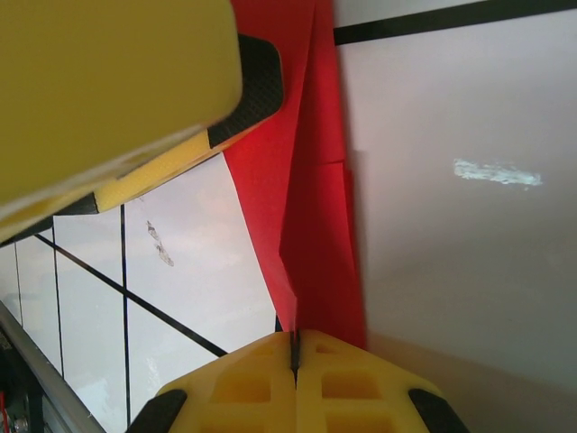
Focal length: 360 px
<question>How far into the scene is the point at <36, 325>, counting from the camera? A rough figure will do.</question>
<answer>~0.29 m</answer>
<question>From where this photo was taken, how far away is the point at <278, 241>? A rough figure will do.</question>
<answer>~0.09 m</answer>
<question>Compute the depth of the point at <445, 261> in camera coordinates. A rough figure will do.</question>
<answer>~0.07 m</answer>
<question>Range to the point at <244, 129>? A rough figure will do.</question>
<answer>~0.08 m</answer>
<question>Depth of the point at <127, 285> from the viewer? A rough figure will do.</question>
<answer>~0.17 m</answer>
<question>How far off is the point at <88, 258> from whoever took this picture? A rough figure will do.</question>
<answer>~0.20 m</answer>
